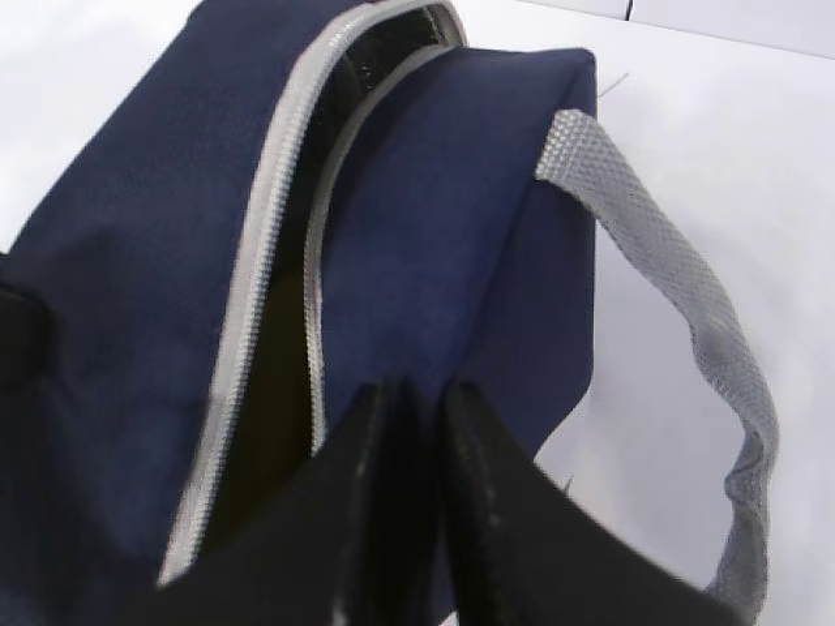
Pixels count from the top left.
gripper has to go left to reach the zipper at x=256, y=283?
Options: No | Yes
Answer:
Yes
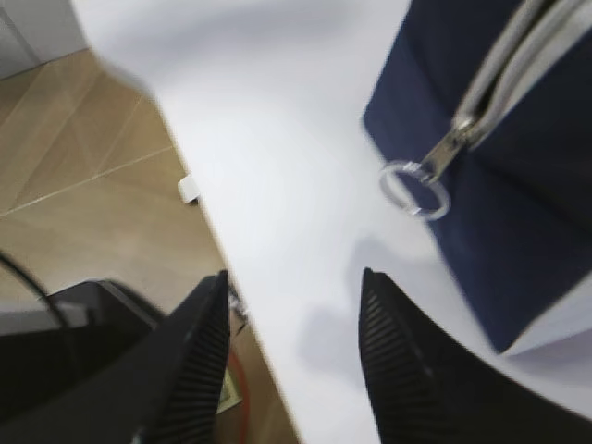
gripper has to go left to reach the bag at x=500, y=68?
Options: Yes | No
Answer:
No
